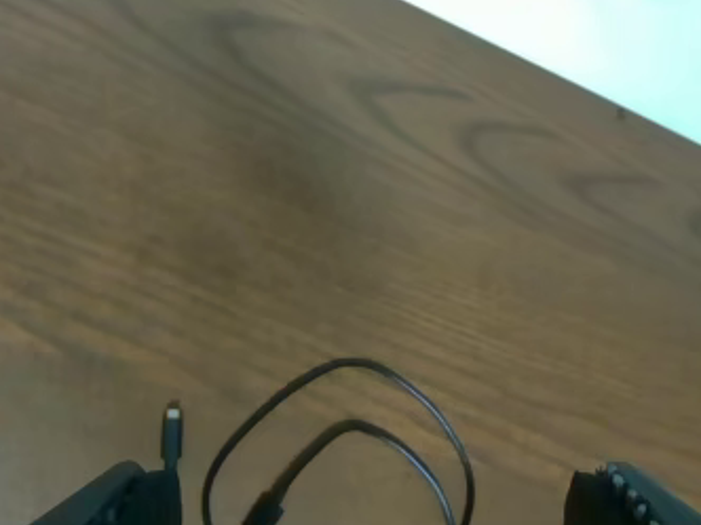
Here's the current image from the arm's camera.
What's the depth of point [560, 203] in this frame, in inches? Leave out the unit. 21.8
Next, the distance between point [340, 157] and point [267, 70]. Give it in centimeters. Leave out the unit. 8.0
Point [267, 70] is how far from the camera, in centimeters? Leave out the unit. 48.7
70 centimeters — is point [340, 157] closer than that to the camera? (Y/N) Y
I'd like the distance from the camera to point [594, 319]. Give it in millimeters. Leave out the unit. 527
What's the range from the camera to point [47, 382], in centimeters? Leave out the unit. 37.2
